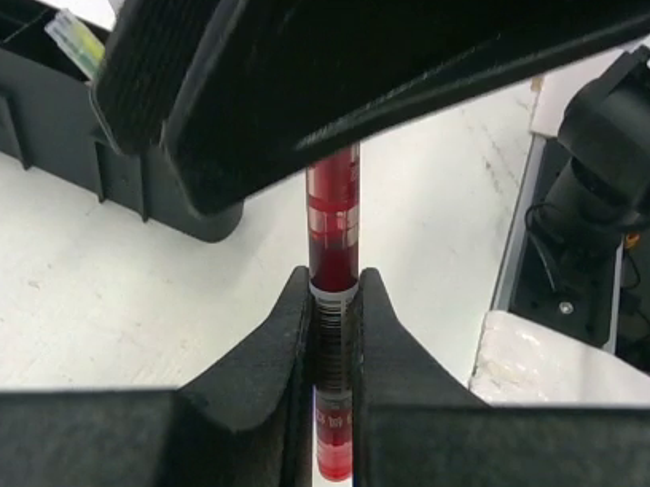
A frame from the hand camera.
| the point at (582,34) distance from viewpoint (cm) | 9.0 |
| greater camera distance (the point at (451,126), the point at (477,338)) | point at (451,126) |
| depth reading for the point at (16,167) (cm) | 43.6 |
| depth to the point at (572,83) (cm) | 59.9 |
